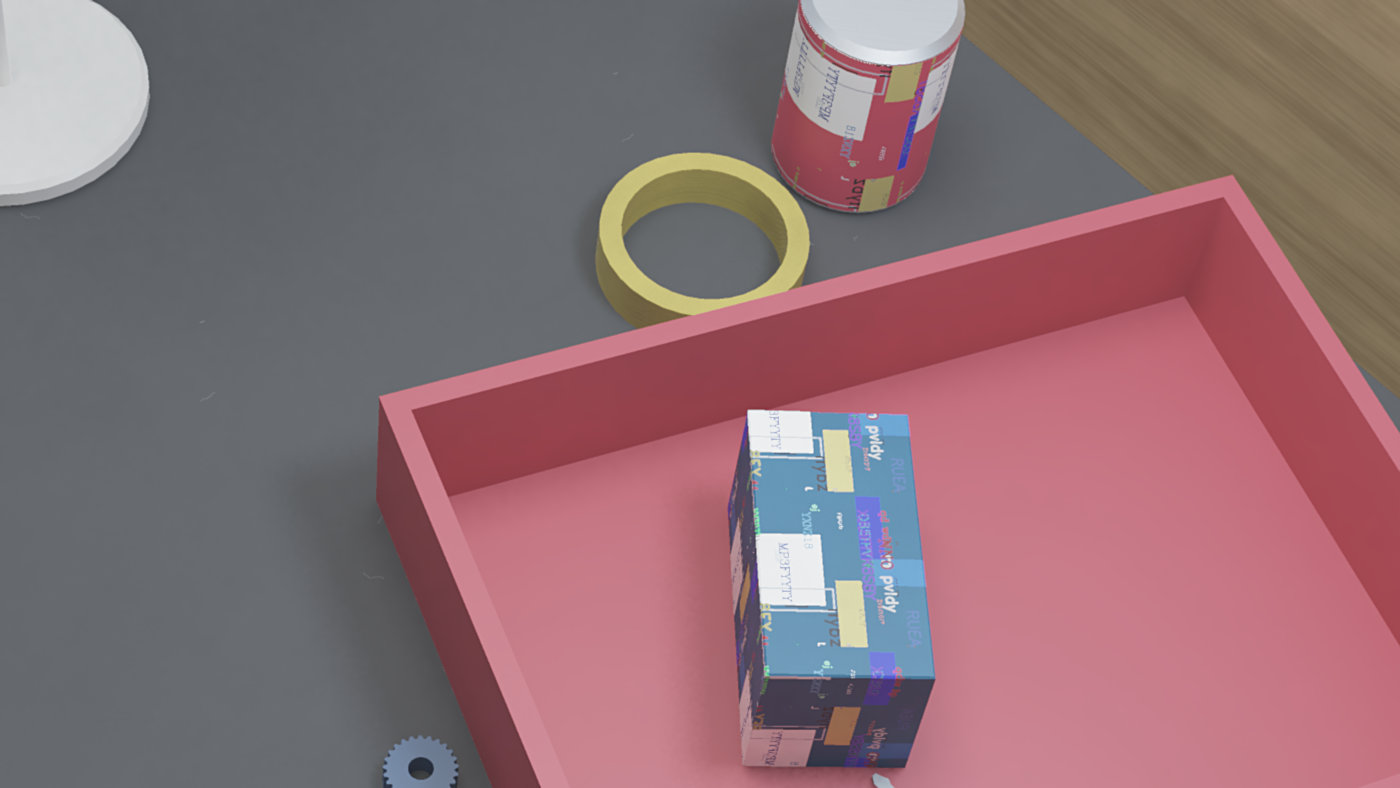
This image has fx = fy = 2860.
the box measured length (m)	0.14
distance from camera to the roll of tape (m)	1.32
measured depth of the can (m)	1.27
